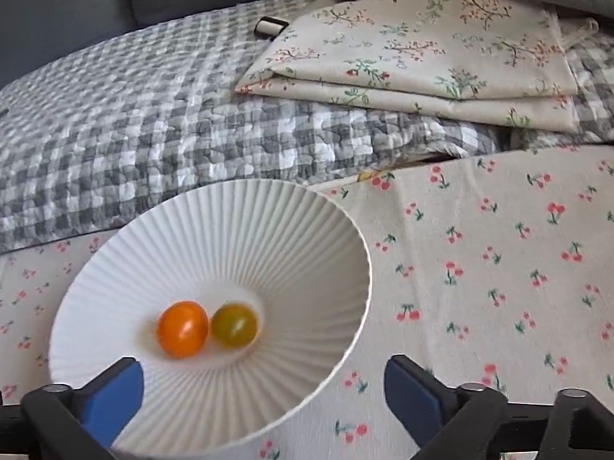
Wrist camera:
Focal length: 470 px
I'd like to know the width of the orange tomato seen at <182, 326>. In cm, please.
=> 3.7cm
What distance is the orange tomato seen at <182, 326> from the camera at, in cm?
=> 29.2cm
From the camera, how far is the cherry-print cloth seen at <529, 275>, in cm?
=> 25.9cm
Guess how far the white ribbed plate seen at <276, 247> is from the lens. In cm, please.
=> 32.0cm
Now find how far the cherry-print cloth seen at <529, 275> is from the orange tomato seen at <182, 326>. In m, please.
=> 0.224m
